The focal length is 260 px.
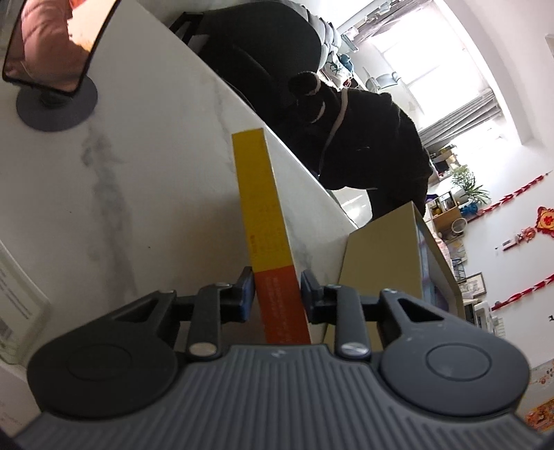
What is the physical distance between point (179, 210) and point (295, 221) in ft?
0.488

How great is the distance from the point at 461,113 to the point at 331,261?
184.99 inches

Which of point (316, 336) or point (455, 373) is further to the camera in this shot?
point (316, 336)

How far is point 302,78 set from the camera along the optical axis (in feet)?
2.366

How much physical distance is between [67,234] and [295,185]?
0.278m

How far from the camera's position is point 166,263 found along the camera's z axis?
178 millimetres

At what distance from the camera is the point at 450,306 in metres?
0.389

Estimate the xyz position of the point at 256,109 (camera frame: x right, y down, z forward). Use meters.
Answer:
(-0.094, -0.432, 0.990)

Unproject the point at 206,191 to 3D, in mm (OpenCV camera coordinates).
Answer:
(-69, -23, 236)

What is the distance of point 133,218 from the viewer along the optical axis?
17.4cm

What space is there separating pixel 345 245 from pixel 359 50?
170.58 inches

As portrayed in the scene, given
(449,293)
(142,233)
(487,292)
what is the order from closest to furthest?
(142,233) < (449,293) < (487,292)

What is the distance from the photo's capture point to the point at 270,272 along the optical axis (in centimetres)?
13.8

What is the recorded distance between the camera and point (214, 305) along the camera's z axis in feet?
0.279

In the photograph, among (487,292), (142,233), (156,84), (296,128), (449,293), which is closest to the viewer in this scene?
(142,233)

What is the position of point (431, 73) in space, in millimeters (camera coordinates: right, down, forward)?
(2545, -2374, 3279)

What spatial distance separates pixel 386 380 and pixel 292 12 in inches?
40.08

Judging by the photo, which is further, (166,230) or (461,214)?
(461,214)

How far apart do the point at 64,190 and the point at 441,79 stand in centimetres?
482.3

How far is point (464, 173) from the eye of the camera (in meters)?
2.892

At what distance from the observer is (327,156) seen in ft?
2.847

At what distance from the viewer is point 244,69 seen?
0.905 meters

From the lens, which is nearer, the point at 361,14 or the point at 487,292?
the point at 487,292
